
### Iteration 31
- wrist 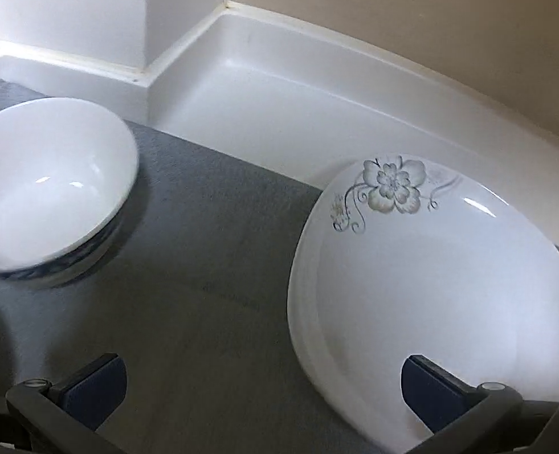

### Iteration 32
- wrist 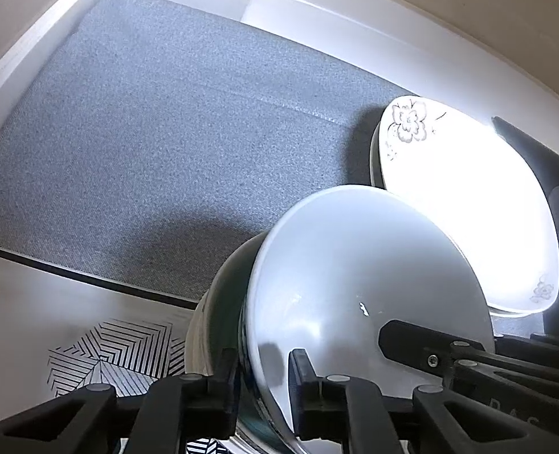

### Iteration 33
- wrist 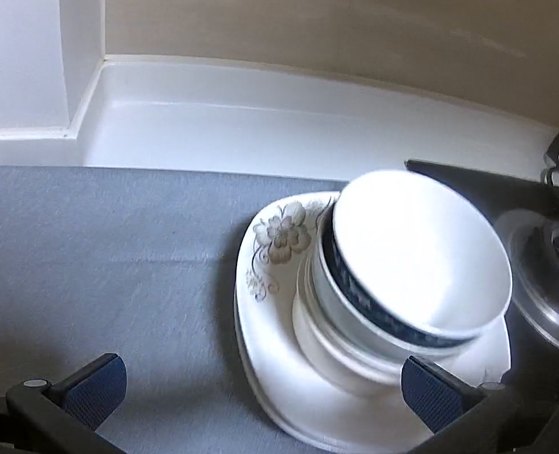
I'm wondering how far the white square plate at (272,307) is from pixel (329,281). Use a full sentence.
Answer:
From pixel (329,281) to the white square plate at (272,307) it is 5.7 cm.
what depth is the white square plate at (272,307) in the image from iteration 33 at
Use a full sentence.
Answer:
The white square plate at (272,307) in the image from iteration 33 appears at a camera distance of 27.8 cm.
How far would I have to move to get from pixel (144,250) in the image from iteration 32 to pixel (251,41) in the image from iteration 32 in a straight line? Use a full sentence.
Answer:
From pixel (144,250) in the image from iteration 32 to pixel (251,41) in the image from iteration 32 it is 24.0 cm.
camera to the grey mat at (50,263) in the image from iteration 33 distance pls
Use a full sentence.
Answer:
The depth of the grey mat at (50,263) in the image from iteration 33 is 29.1 cm.
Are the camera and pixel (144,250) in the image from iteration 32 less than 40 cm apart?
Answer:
yes
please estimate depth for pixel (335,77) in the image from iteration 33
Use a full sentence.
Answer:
The estimated depth of pixel (335,77) in the image from iteration 33 from the camera is 49.8 cm.
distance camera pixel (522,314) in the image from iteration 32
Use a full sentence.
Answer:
The z-distance from the camera to pixel (522,314) in the image from iteration 32 is 30.1 cm.
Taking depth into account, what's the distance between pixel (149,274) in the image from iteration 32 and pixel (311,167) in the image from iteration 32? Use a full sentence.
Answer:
The distance of pixel (149,274) in the image from iteration 32 from pixel (311,167) in the image from iteration 32 is about 15.4 cm.
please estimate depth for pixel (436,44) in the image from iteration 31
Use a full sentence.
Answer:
The picture puts pixel (436,44) in the image from iteration 31 at a depth of 36.7 cm.
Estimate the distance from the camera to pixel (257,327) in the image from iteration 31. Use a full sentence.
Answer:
The depth of pixel (257,327) in the image from iteration 31 is 24.0 cm.
